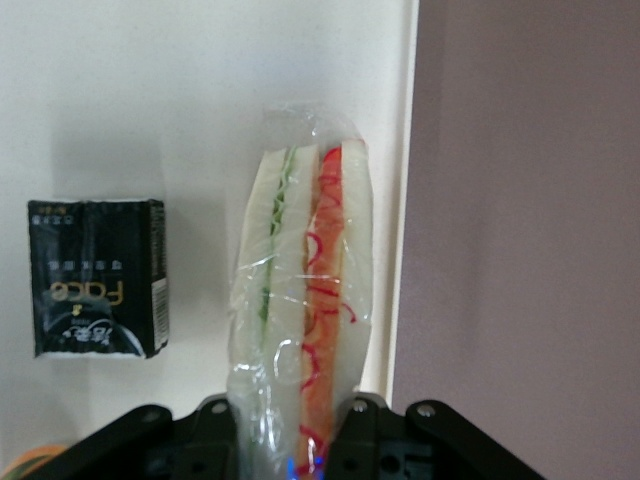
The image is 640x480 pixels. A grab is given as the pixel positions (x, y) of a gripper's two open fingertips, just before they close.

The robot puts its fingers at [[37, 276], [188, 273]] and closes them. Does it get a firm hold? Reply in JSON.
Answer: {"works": true}

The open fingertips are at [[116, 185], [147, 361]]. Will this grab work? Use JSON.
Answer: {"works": true}

